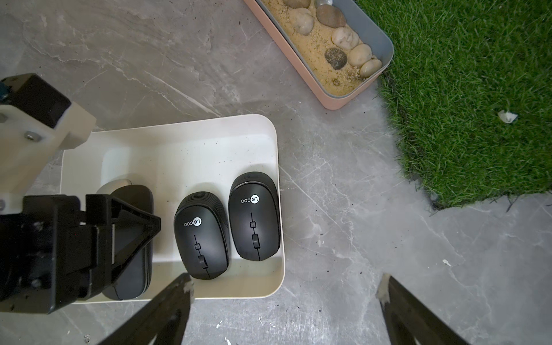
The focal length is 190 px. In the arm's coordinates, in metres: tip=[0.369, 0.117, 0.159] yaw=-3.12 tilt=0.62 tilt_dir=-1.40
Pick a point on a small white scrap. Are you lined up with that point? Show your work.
Small white scrap: at (506, 117)
Going straight down, the gripper lands at: (294, 235)
Gap right in the picture: about 0.232 m
Gap up in the picture: about 0.127 m
Picture right, in the arm's axes = (cos(yaw), sin(yaw)) = (cos(-3.12), sin(-3.12)) = (-1.000, -0.022)
Picture up, in the arm's axes = (-sin(yaw), cos(yaw)) = (0.022, -1.000)
Move = gap right * picture right + gap up * picture up = 0.232 * (-1.000, -0.022) + 0.127 * (0.022, -1.000) = (-0.229, -0.132) m
Target = tip + move = (0.369, 0.117) + (-0.229, -0.132) = (0.140, -0.015) m
Distance to move = sqrt((-0.229)^2 + (-0.132)^2) = 0.264 m
Lined up (within 0.02 m)? 0.264 >= 0.02, so no
